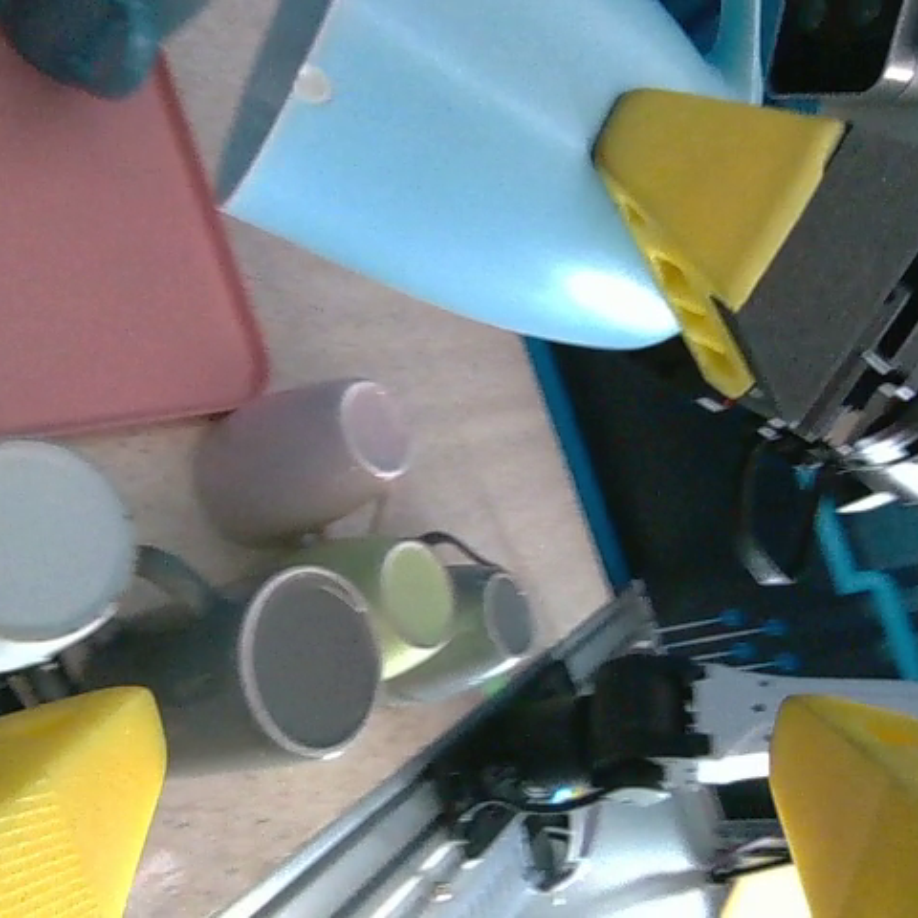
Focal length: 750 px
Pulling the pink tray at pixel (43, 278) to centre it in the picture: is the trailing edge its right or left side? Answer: left
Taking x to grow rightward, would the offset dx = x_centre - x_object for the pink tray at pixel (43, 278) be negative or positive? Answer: positive
